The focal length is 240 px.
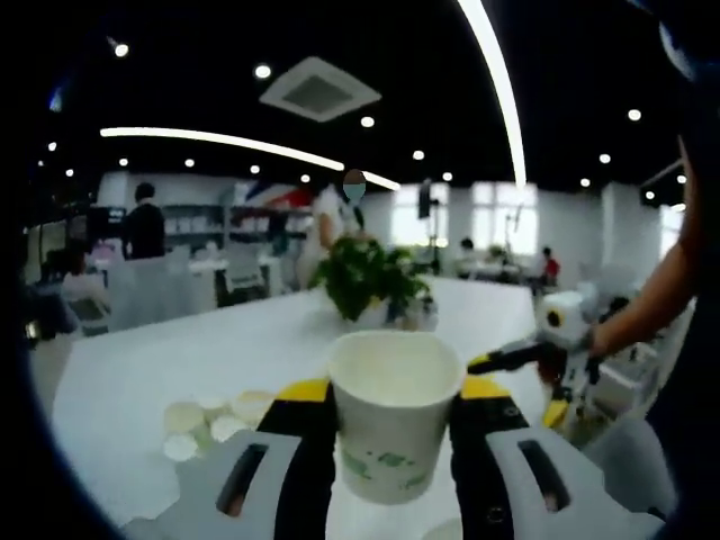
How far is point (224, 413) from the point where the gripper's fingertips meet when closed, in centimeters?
28.1

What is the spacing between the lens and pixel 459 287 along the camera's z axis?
1.603 m

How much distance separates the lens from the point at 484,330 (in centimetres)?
81.1

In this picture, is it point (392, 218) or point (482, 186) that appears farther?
point (392, 218)

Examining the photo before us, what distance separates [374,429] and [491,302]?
128.1cm

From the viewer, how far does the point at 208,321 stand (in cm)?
75.0

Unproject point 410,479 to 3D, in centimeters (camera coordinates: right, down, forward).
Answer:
(1.3, 10.0, 8.6)

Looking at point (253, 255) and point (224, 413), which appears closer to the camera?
point (224, 413)

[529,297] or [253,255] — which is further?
[253,255]

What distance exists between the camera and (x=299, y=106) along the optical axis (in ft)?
6.426

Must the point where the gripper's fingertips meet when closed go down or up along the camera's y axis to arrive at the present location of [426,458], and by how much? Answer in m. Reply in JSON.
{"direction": "down", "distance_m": 0.035}

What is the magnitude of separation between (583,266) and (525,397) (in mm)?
4265

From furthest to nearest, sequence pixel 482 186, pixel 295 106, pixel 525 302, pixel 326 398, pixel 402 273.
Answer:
pixel 482 186
pixel 295 106
pixel 525 302
pixel 402 273
pixel 326 398

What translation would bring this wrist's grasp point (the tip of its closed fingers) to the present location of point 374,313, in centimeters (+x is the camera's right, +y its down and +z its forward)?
(-2.7, 7.1, 65.7)

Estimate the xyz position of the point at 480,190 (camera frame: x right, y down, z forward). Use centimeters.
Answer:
(229.7, -201.0, 506.5)

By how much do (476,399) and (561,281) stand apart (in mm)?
5547

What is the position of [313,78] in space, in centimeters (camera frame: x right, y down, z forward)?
(-60.6, -171.2, 147.8)

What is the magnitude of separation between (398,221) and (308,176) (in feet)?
8.992

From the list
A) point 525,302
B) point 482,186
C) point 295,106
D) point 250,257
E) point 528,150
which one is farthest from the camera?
point 482,186

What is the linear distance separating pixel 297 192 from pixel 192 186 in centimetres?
282.6

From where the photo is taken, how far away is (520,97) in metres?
1.952

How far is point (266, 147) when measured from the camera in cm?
307.5

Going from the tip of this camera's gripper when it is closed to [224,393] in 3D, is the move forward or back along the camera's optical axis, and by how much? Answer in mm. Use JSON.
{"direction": "forward", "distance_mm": 253}

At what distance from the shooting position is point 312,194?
6.141 metres

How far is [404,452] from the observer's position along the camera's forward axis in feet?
0.265

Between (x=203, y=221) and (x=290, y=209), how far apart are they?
7.614 feet

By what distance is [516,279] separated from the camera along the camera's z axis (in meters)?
2.832
